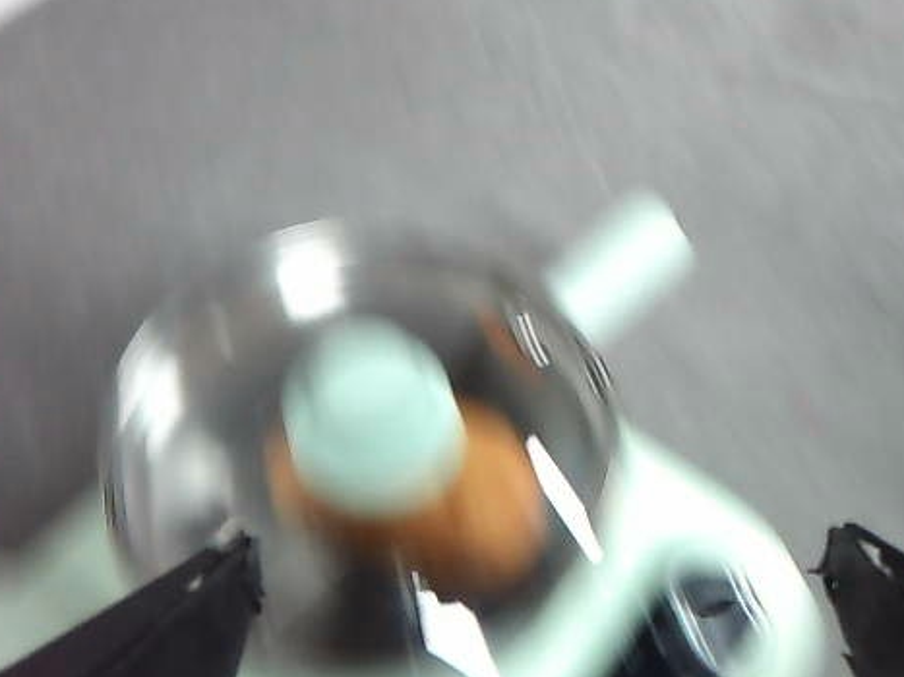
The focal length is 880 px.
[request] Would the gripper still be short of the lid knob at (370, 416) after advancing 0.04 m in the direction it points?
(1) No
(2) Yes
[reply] 2
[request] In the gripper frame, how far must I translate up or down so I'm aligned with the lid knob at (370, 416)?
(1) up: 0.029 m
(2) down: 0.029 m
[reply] 2
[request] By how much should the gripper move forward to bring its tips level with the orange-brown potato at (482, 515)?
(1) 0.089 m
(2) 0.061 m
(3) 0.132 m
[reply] 3
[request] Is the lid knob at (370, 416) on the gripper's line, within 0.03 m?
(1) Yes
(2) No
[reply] 2
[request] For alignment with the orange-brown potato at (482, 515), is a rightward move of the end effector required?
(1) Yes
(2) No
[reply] 2
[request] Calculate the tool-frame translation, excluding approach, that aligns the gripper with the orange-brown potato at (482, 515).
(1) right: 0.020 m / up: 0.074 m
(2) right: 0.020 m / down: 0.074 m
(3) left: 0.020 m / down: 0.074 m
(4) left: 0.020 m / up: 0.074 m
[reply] 3
